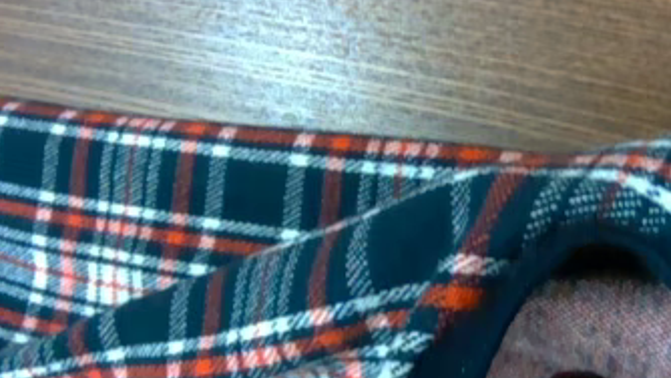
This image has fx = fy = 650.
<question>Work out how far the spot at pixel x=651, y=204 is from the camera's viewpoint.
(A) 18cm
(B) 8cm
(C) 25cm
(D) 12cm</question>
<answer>D</answer>
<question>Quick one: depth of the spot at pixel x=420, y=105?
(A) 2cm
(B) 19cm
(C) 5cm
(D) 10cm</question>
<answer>B</answer>
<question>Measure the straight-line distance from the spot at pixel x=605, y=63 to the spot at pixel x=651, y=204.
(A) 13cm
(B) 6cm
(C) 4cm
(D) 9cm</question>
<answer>B</answer>
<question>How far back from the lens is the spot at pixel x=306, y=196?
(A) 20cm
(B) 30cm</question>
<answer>A</answer>
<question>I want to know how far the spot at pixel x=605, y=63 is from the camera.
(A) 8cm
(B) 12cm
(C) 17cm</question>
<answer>C</answer>
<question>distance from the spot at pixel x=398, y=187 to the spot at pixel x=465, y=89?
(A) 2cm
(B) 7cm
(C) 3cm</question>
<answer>C</answer>
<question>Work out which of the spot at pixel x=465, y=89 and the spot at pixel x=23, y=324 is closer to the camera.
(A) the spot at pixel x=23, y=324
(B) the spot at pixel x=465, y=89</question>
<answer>B</answer>
